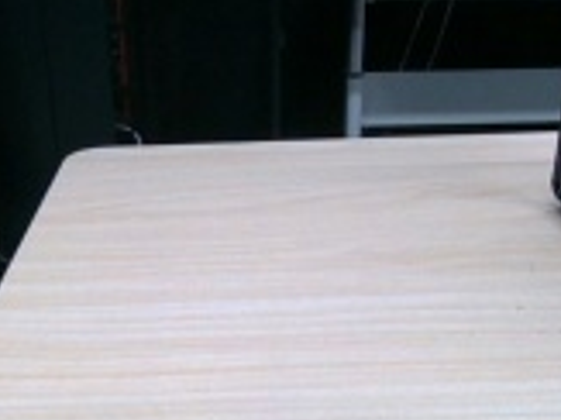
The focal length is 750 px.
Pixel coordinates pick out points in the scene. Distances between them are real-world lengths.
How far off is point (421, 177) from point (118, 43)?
53.74 inches

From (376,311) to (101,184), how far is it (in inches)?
8.03

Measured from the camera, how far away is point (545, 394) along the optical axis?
0.835 ft

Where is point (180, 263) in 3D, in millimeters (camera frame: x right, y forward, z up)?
(-47, 344, -25)

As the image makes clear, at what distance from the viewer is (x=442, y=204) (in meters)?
0.411

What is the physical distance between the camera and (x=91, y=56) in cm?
151.2

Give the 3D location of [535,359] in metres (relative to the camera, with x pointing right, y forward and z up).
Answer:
(0.091, 0.274, -0.054)

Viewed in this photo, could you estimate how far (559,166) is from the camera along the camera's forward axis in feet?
1.358

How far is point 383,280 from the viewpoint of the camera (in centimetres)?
32.9

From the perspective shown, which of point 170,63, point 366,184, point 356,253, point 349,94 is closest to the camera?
point 356,253

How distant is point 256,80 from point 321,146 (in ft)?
4.145

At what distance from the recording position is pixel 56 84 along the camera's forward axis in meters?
1.517

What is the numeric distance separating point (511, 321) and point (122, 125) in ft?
5.106

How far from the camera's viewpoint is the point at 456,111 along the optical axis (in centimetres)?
210.9

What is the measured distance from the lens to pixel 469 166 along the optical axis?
46.9 cm

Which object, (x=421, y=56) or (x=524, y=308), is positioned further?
(x=421, y=56)

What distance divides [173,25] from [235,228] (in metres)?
1.393

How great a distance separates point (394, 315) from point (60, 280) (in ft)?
0.476

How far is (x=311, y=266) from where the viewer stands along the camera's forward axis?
0.342 m

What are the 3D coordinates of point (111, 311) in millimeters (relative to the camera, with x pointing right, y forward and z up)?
(-70, 302, -42)

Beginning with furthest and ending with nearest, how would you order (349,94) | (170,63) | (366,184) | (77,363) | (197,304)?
(349,94), (170,63), (366,184), (197,304), (77,363)

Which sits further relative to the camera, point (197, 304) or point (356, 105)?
point (356, 105)

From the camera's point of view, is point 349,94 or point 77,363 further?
point 349,94
